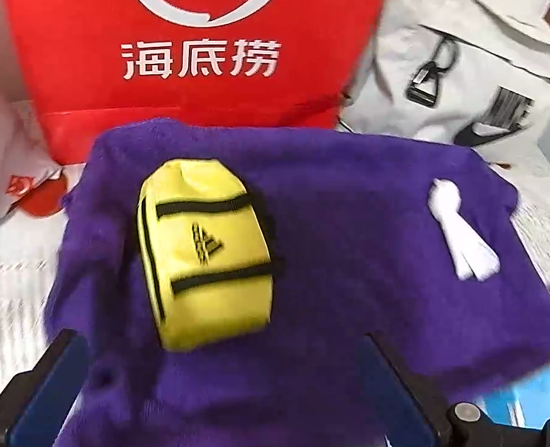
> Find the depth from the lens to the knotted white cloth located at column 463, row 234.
Around 29 centimetres.
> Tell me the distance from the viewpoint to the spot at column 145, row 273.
I'd say 20 centimetres.
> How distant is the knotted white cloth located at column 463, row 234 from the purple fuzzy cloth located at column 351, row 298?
roughly 13 centimetres
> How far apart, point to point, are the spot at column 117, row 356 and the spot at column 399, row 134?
I get 28 centimetres.
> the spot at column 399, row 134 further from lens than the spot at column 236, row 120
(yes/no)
Yes
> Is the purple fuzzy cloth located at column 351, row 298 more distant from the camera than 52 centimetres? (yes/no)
No
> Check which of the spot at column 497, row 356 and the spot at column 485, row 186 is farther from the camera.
I think the spot at column 485, row 186.
